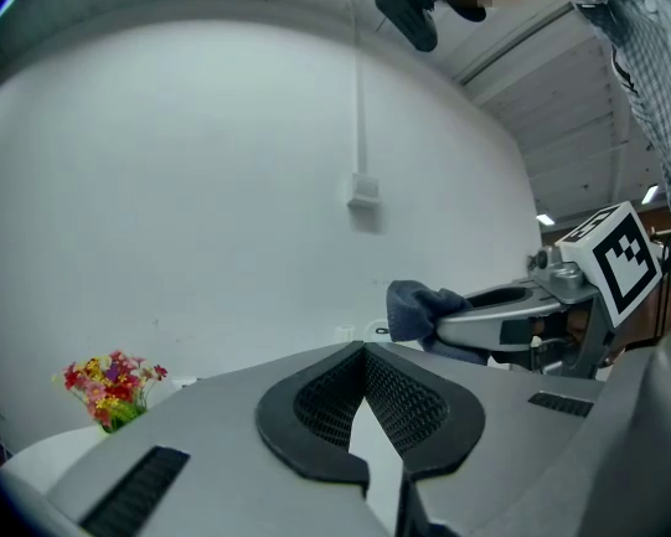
Along the camera's viewing axis, the point at (298, 304) is 46.5 centimetres out.
Of the cloth located at (417, 308) and the point at (253, 273), the more remote from the camera is the point at (253, 273).
The range from the camera to the point at (341, 393) is 8.8 centimetres.
